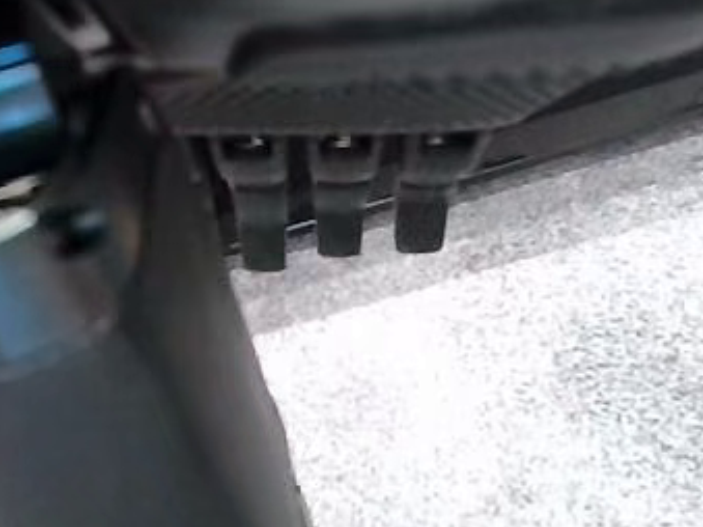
Judge whether pixel (527, 274) lies more than 1000 millimetres away from the camera.
=> no
How far back from the lens is pixel (563, 341)? No need to be exact. Spell it out.
=> four hundred seventy-six millimetres
Is pixel (160, 478) set back farther from the camera than pixel (347, 177)?
=> no
Along the viewing direction, how far away is pixel (675, 384)? No need to be exact. Spell it out.
=> four hundred fifty-four millimetres
